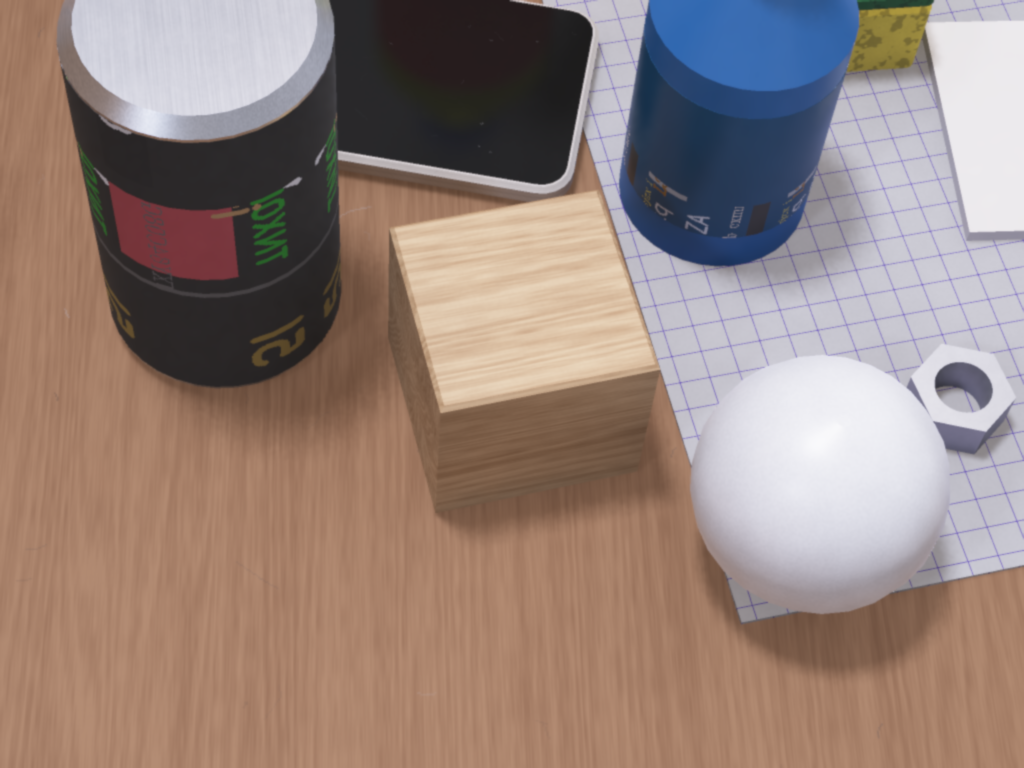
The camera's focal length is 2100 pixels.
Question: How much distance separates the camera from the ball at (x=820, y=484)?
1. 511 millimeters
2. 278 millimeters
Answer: 1

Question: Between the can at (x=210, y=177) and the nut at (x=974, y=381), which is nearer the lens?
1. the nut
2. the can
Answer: 2

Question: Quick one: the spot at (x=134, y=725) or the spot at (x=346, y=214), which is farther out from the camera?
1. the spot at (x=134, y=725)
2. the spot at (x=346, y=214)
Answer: 2

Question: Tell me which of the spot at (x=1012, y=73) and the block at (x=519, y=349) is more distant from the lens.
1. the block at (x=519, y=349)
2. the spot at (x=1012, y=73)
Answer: 2

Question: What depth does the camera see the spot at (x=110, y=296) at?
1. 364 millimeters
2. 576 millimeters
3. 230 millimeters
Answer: 2

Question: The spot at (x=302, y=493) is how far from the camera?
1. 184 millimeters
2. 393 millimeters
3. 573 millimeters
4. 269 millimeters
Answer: 3

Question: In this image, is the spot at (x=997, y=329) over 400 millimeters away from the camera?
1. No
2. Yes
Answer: 2

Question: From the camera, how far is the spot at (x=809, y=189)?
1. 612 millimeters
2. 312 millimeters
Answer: 1

